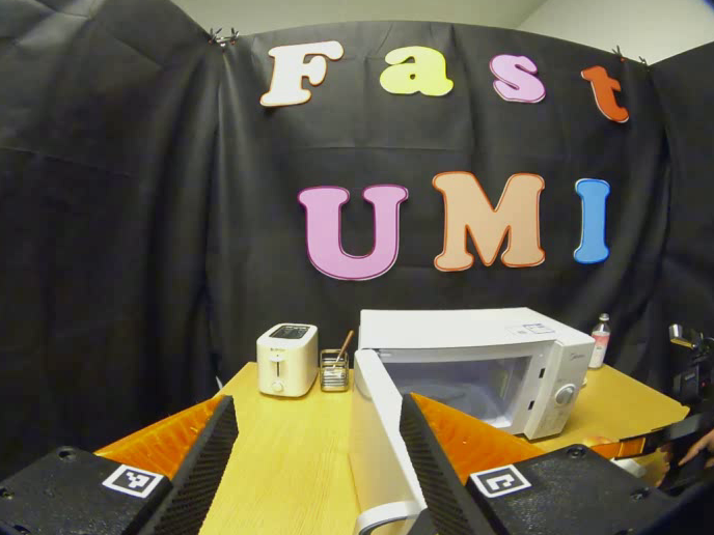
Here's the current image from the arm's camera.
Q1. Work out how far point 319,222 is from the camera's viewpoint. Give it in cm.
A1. 93.8 cm

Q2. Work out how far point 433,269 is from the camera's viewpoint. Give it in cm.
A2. 90.8 cm

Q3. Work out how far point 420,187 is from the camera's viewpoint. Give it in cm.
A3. 89.6 cm

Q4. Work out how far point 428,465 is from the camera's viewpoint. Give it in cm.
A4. 9.9 cm

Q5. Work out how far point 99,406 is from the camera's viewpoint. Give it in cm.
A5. 47.3 cm

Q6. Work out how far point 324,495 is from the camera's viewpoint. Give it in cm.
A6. 38.0 cm

